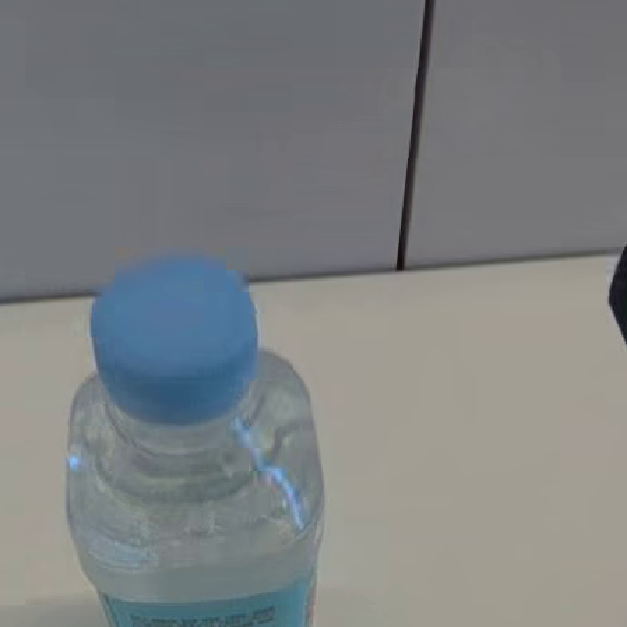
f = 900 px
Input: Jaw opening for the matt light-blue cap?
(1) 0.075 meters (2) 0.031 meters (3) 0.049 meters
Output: 2
